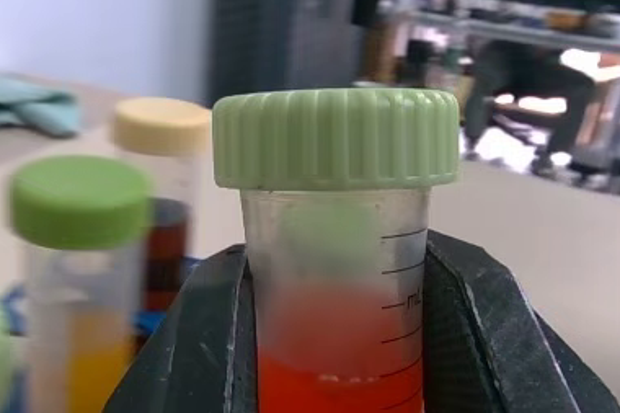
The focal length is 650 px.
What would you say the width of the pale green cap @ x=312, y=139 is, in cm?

1.2

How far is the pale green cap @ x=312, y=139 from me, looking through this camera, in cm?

7.8

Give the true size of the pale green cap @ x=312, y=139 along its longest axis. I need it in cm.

3.2

